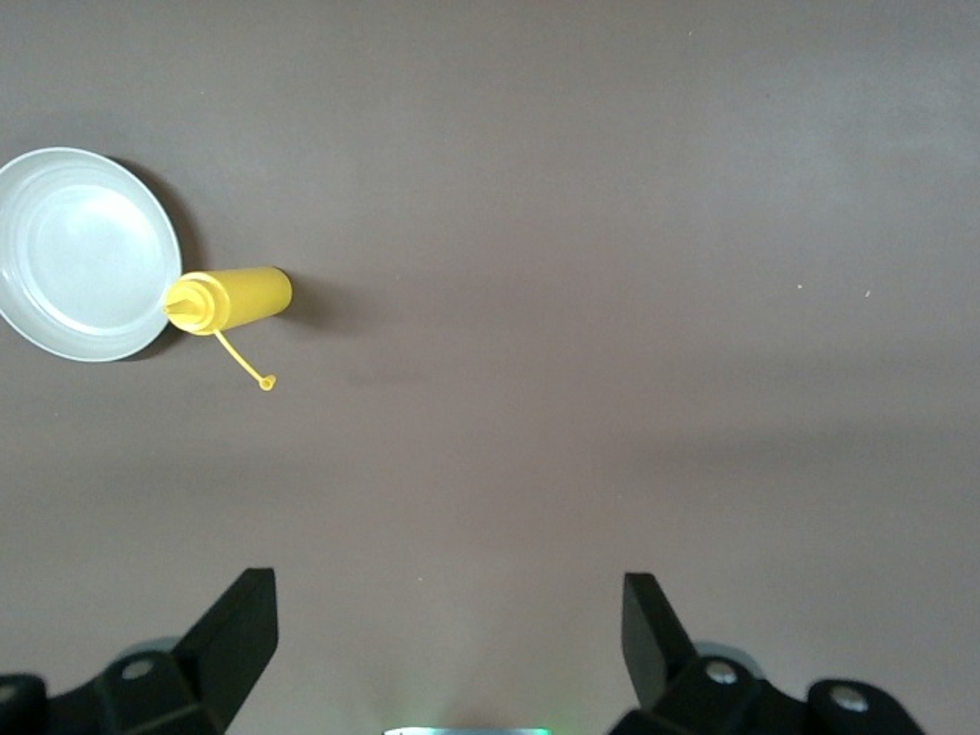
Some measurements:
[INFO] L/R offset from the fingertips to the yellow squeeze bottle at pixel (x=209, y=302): 194 mm to the left
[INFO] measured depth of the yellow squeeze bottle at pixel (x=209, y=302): 429 mm
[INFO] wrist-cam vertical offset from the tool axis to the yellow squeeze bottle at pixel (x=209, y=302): 78 mm up
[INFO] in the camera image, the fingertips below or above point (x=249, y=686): above
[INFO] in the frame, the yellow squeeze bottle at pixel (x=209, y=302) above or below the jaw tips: above
